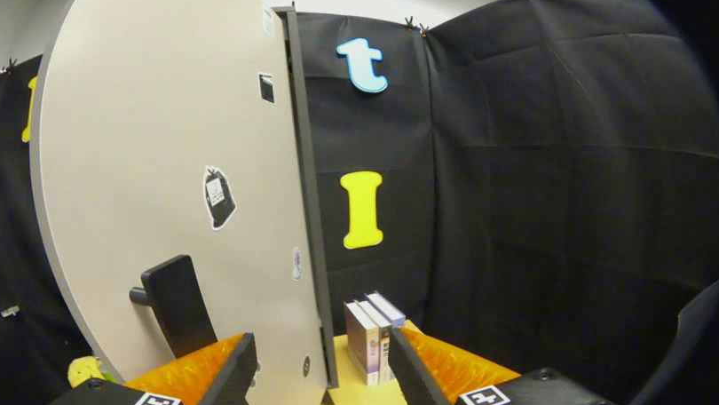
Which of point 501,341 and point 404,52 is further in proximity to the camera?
point 404,52

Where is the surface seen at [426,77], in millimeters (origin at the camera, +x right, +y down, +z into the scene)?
(301, -605, 1117)

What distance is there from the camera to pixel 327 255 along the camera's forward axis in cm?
99.2

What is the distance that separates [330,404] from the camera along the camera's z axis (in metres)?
0.547

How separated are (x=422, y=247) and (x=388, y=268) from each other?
0.177 m

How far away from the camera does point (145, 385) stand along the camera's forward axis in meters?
0.066

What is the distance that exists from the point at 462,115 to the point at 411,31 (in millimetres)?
523

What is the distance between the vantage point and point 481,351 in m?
0.942

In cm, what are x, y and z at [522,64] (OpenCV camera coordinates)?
(54.1, -50.3, 72.5)

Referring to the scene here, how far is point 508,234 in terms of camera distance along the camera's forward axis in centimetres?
87.9

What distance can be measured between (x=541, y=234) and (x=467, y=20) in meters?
0.924

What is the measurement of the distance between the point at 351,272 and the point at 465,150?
66.5 centimetres

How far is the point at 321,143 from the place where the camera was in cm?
94.7

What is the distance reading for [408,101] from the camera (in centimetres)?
108.2

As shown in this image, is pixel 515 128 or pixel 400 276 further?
pixel 400 276

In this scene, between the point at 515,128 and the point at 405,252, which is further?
the point at 405,252

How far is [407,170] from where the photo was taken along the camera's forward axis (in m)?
1.096

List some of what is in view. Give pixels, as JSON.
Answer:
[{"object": "shoe cabinet door", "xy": [170, 174]}]
